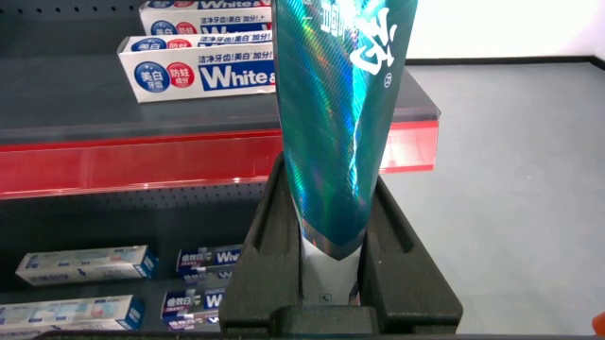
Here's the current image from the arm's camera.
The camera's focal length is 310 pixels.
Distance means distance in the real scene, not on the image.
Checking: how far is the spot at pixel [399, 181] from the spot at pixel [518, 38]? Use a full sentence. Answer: Measured in 3D, the distance from the spot at pixel [399, 181] to the spot at pixel [518, 38] is 1.512 meters.
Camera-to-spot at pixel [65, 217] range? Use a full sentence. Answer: The estimated depth of the spot at pixel [65, 217] from the camera is 0.720 meters.
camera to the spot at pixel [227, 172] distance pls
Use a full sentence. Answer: The depth of the spot at pixel [227, 172] is 0.237 meters.
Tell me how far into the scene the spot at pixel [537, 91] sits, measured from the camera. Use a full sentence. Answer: From the lens, the spot at pixel [537, 91] is about 1.786 meters away.
